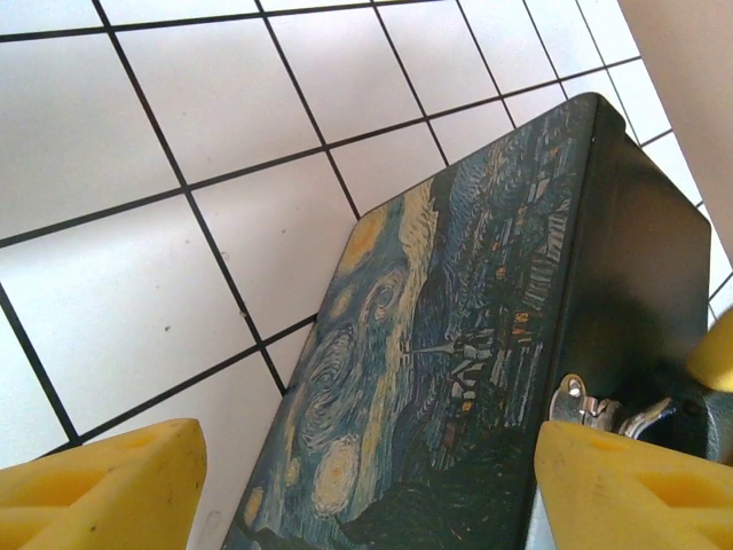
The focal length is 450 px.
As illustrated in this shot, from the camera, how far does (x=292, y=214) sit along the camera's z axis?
0.290m

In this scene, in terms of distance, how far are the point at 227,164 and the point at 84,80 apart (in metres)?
0.085

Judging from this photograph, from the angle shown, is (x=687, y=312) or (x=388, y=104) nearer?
(x=687, y=312)

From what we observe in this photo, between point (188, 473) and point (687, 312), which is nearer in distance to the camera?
point (188, 473)

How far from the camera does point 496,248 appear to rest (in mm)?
168

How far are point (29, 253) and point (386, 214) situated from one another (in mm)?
187

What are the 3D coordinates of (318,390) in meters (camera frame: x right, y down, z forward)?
(-0.023, 0.058, 0.233)

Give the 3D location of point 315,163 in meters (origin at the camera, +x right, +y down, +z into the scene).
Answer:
(-0.033, -0.077, 0.306)

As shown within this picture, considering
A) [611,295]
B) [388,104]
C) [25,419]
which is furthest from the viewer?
[388,104]

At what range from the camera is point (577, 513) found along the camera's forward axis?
7.8cm

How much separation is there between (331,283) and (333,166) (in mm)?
83

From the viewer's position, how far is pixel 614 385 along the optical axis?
0.133m

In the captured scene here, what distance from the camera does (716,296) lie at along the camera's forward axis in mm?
545

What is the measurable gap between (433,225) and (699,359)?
0.117 m

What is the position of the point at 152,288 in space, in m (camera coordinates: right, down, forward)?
(-0.113, 0.006, 0.242)

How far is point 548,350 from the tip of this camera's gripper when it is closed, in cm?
6.1

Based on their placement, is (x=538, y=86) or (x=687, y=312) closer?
(x=687, y=312)

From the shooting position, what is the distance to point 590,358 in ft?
0.427

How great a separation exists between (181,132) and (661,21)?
64.0cm

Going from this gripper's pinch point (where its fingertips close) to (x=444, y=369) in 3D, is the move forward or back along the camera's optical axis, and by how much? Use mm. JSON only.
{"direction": "forward", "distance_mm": 66}

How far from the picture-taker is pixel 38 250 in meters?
0.220

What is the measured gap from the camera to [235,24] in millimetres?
296

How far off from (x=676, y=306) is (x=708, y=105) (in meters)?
0.583

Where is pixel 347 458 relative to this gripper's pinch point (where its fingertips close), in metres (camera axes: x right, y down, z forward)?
(-0.008, 0.039, 0.089)

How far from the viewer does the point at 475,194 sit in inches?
7.84

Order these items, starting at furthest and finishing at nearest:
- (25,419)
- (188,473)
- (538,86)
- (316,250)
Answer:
(538,86) > (316,250) > (25,419) > (188,473)

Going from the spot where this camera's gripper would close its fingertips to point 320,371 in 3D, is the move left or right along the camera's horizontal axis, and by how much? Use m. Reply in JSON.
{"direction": "left", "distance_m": 0.025}
